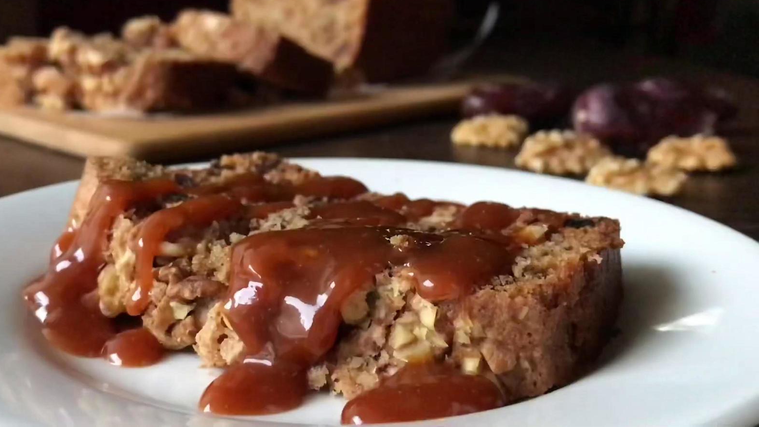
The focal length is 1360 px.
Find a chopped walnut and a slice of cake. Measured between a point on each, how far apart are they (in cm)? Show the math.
Chopped walnut: pixel (636, 176), depth ≈ 39.5 cm
Slice of cake: pixel (253, 50), depth ≈ 50.2 cm
Gap across the image ≈ 12.8 cm
Depth gap = 50.2 - 39.5 = 10.7 cm
Total distance = √(gap across the image² + depth gap²) = √(12.8² + 10.7²) = 16.7 cm
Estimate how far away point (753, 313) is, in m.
0.261
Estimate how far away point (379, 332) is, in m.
0.260
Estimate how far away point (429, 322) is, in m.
0.256
